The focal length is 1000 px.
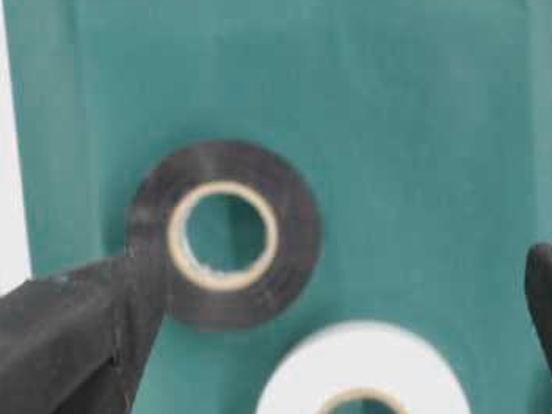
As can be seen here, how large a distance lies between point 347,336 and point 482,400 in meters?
0.059

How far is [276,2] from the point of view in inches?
14.18

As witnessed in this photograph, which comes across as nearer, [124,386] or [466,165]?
[124,386]

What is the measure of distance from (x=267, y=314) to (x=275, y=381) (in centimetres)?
2.4

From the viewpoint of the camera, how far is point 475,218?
1.178 feet

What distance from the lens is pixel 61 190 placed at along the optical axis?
1.210 feet

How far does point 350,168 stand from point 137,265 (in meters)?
0.217

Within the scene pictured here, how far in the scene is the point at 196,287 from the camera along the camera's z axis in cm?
34.9

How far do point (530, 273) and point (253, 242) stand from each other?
0.210 m

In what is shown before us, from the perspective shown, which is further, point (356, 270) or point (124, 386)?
point (356, 270)

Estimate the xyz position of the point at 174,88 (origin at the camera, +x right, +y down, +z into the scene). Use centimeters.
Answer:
(-3.6, -4.3, 36.5)

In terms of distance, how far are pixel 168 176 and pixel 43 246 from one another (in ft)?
0.191

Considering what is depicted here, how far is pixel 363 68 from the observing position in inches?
14.15

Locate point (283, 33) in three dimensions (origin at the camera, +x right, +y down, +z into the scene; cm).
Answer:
(0.3, -6.2, 36.1)

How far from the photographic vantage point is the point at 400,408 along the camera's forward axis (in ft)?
1.136

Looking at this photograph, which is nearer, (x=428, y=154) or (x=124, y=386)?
(x=124, y=386)

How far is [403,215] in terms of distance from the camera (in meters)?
0.361

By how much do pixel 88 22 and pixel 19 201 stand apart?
0.247ft

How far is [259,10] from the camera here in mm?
361

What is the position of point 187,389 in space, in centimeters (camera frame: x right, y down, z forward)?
(-3.2, 6.7, 37.0)

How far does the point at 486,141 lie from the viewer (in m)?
0.357
